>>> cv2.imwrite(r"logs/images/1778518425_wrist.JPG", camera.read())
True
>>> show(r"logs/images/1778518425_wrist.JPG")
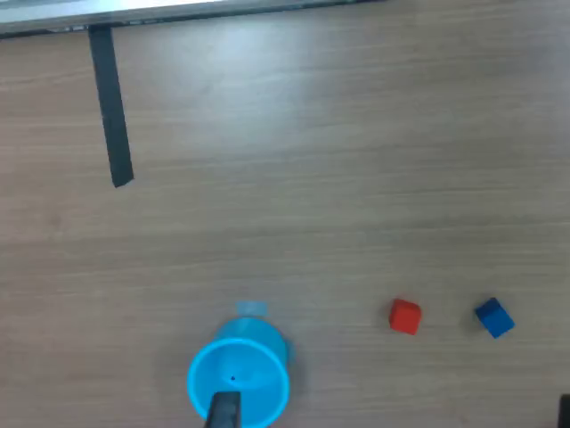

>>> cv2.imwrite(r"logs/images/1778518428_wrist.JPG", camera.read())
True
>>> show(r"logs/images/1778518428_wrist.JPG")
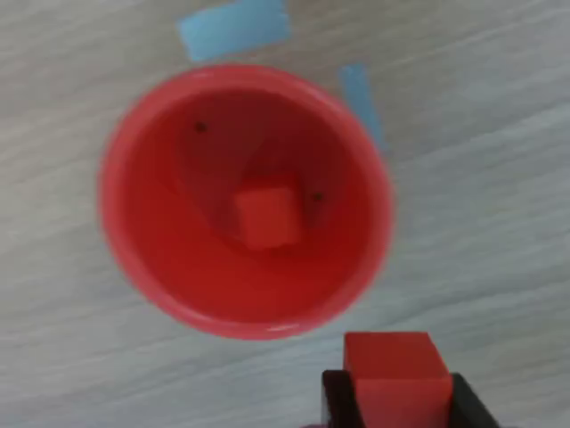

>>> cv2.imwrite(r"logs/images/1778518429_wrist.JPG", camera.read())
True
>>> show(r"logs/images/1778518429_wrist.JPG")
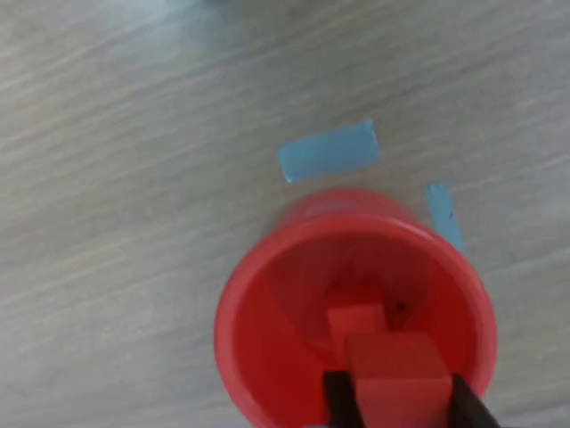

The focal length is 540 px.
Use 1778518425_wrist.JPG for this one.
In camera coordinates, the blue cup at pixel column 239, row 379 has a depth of 0.600 m.
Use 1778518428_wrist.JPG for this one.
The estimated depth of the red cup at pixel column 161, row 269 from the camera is 0.195 m.
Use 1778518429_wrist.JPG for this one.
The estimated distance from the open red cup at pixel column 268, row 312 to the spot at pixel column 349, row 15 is 0.131 m.
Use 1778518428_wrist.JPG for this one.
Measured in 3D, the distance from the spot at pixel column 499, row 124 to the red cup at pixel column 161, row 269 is 0.154 m.
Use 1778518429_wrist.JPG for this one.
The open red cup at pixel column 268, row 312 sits 0.244 m from the camera.
